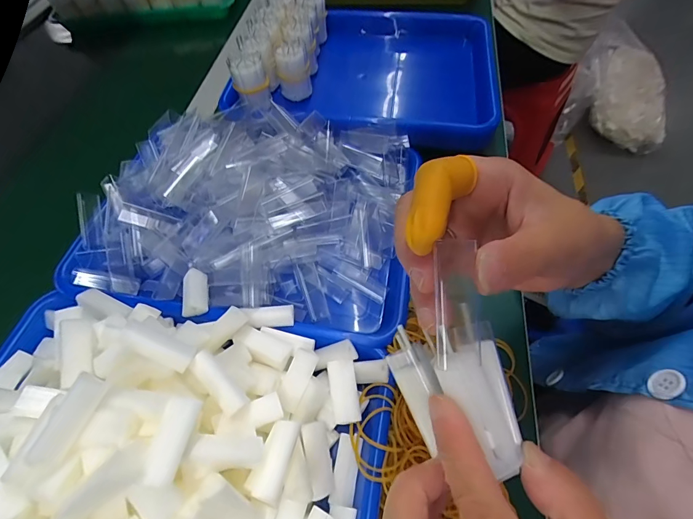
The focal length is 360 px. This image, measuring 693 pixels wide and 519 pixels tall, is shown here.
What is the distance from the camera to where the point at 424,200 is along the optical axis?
0.507ft

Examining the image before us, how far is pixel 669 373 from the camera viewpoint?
0.23 m

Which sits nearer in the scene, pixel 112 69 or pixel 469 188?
pixel 469 188

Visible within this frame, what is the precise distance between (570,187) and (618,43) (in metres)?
0.59

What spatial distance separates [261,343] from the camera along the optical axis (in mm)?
286

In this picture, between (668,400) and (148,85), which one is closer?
(668,400)

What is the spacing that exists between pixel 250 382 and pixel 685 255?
12.53 inches

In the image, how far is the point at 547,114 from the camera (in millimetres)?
1183

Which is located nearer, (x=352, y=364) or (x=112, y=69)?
(x=352, y=364)

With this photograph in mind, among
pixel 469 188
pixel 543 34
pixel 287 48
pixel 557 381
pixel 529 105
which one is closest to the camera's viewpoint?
pixel 469 188

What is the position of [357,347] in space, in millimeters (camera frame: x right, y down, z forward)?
(9, 73, 300)

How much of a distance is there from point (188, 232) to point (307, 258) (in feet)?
0.40

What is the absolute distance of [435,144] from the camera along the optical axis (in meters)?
0.44

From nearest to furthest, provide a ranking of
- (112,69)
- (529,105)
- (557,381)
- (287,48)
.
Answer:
(557,381) < (287,48) < (112,69) < (529,105)

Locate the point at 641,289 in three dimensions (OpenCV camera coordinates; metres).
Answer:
(0.200, 0.020, 0.247)

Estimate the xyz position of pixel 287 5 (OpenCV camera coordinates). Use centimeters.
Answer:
(-8.1, -34.5, 49.3)

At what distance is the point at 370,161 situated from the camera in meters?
0.40

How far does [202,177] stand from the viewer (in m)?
0.36

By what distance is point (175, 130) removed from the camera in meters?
0.39

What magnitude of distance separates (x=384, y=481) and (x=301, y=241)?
208 mm

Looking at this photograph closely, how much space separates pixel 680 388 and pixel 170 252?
403 millimetres

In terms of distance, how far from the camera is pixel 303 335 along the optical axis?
0.30 m
